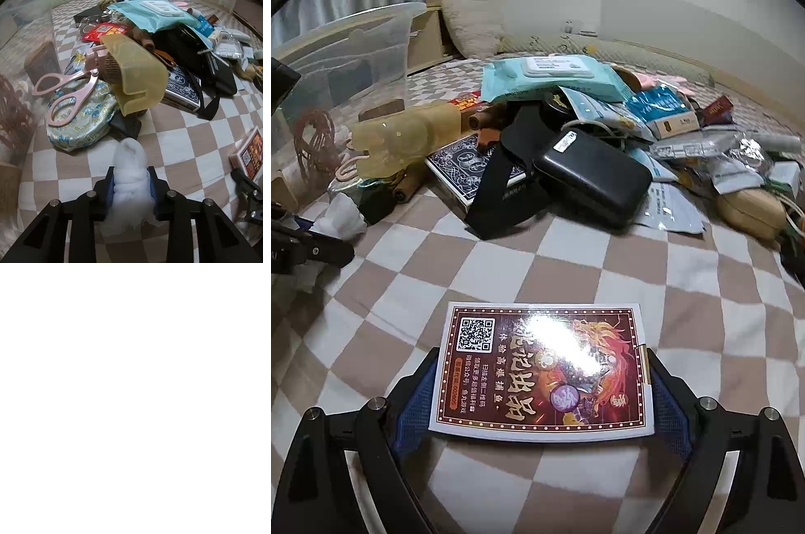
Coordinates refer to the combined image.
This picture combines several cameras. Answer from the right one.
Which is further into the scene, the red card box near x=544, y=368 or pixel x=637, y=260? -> Pixel x=637, y=260 sits farther back.
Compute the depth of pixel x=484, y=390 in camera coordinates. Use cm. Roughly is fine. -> I'd say 9 centimetres.
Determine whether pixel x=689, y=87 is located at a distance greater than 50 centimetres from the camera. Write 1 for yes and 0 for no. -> 1
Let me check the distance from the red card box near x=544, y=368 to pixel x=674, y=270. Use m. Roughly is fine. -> approx 0.10 metres
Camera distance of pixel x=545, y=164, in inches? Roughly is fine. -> It's roughly 6 inches from the lens.
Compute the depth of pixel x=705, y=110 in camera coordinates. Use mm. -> It's about 244 millimetres away.
